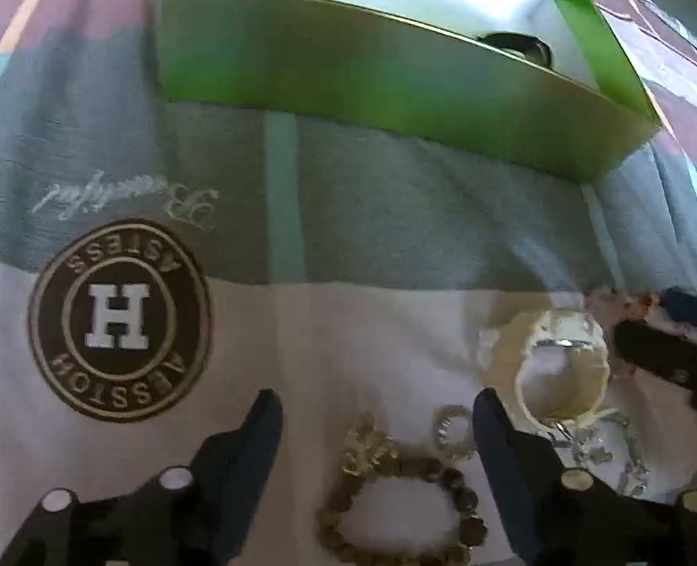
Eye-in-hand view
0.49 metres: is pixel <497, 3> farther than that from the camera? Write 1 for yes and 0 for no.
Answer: 0
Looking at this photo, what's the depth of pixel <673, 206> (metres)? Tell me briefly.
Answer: Roughly 0.286 metres.
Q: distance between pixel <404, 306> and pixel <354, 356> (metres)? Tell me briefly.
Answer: Just about 0.033 metres.
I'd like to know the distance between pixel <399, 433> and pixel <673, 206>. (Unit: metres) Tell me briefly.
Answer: The distance is about 0.312 metres.
